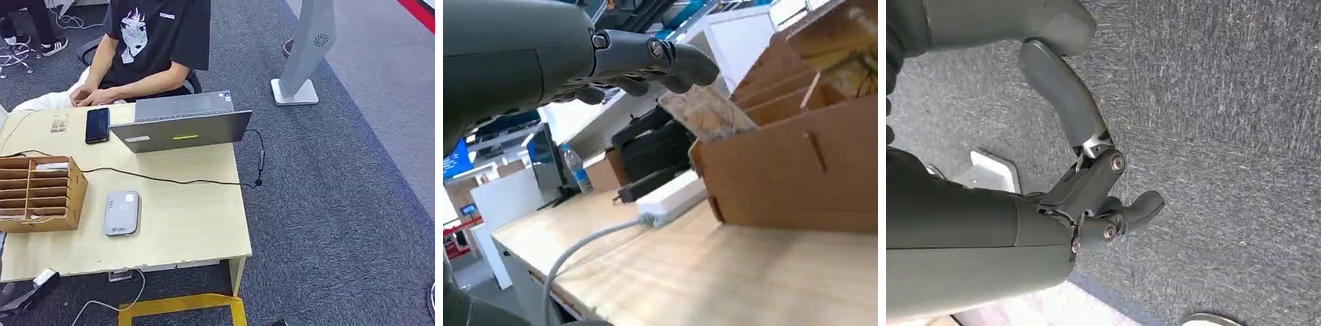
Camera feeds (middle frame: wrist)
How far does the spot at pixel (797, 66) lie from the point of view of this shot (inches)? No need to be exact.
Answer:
About 11 inches.
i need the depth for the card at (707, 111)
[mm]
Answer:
About 220 millimeters.
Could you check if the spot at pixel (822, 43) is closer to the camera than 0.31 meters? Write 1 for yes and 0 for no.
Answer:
1
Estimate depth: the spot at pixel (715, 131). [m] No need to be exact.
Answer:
About 0.23 meters.
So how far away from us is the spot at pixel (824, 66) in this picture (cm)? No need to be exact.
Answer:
About 15 centimeters.
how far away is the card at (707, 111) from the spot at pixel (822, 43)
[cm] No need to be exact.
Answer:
About 9 centimeters.
